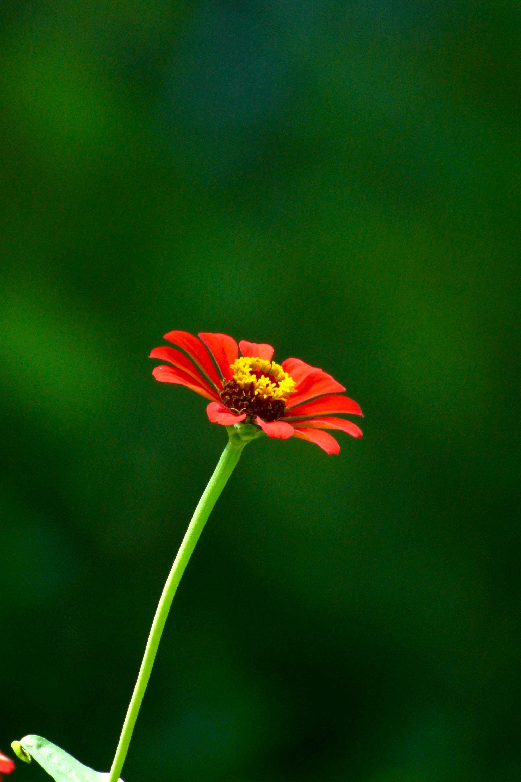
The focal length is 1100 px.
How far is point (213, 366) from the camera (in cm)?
30.6
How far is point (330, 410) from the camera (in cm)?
28.3
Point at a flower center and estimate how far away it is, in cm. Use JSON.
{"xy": [257, 388], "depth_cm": 28.1}
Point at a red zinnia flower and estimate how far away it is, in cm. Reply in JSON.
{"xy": [258, 388], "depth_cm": 28.1}
